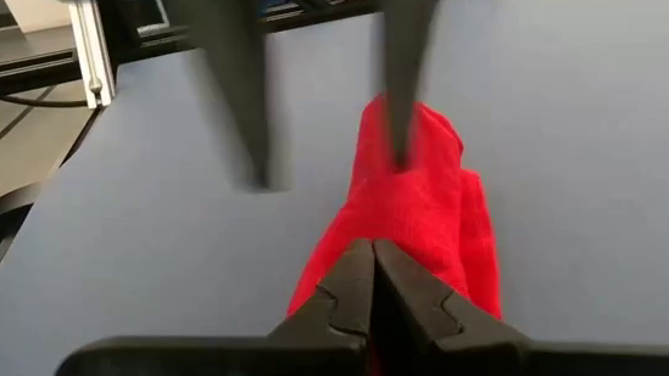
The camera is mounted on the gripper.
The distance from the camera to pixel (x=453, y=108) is 0.210 m.
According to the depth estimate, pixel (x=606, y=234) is 0.133 m from the camera.
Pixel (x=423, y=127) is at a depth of 0.152 m.
